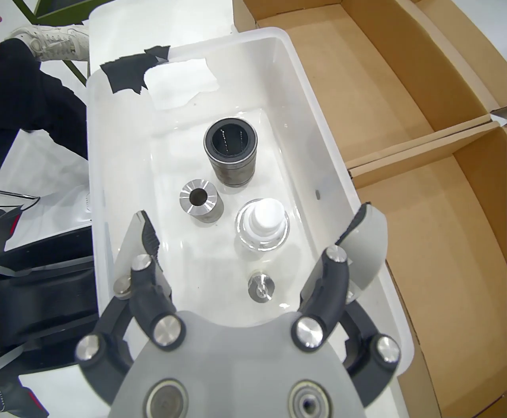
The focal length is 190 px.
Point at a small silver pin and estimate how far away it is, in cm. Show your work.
Location: (261, 285)
Opposite edges: (256, 301), (265, 274)
Size in the image = √((265 − 256)² + (301 − 274)²) = 28 px
Real size ≈ 2.6 cm
Distance from the camera = focal length × real size / size in the image = 190 × 2.6 / 28 = 17.6 cm
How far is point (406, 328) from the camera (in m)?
0.11
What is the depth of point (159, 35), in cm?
31.1
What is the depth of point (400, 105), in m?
0.26
